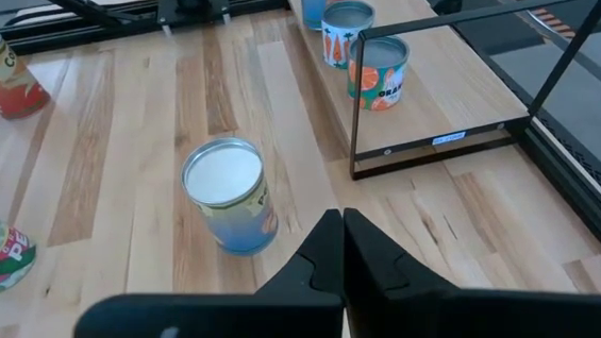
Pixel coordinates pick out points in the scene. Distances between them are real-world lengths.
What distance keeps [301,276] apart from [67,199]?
0.432 metres

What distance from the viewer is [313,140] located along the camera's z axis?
42.7cm

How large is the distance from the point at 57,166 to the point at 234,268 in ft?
0.914

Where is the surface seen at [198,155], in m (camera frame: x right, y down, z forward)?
(-0.087, -0.011, 0.297)

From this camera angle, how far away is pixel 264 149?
0.424 m

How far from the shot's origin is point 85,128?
474 mm

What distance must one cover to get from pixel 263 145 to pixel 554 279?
0.326 meters

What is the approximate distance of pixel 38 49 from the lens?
0.602 m

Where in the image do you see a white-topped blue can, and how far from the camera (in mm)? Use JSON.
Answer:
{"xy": [230, 196], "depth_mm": 272}

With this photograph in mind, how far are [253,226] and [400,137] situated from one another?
17.7 cm

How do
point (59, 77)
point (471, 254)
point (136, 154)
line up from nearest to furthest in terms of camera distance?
point (471, 254), point (136, 154), point (59, 77)

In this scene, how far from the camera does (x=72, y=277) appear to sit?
34.0 cm

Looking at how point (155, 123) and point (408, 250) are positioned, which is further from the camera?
point (155, 123)

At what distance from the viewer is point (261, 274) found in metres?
0.328

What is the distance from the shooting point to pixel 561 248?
32.0 cm

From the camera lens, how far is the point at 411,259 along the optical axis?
2.80 inches

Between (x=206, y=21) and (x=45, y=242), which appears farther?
(x=206, y=21)

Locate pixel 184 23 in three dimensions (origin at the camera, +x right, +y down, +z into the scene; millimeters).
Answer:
(-202, -252, 599)
